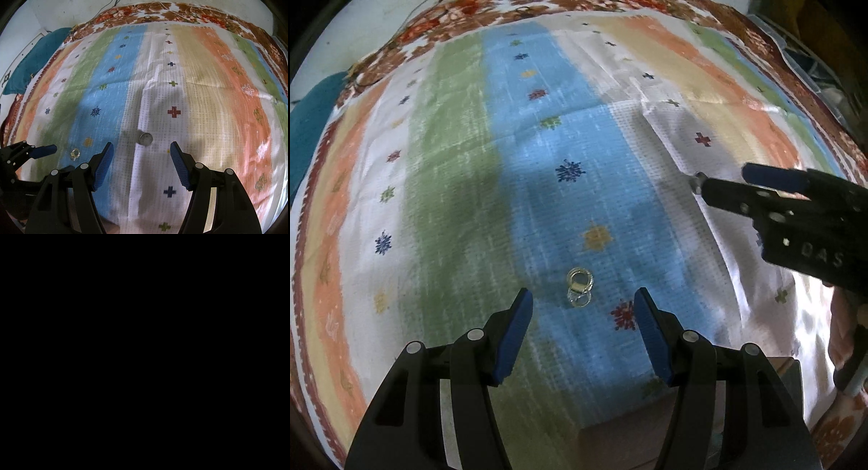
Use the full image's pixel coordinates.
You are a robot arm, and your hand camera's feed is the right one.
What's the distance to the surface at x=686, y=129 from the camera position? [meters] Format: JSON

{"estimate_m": 0.192}

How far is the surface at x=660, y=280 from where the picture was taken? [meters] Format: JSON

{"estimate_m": 0.149}

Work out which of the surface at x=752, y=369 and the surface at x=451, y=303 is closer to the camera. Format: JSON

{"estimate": "surface at x=752, y=369"}

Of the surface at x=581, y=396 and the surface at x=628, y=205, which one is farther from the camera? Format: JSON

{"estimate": "surface at x=628, y=205"}

